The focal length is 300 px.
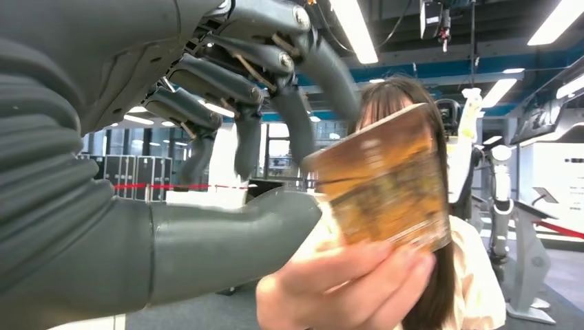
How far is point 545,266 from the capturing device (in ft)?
6.883

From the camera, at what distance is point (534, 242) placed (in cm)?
210.0
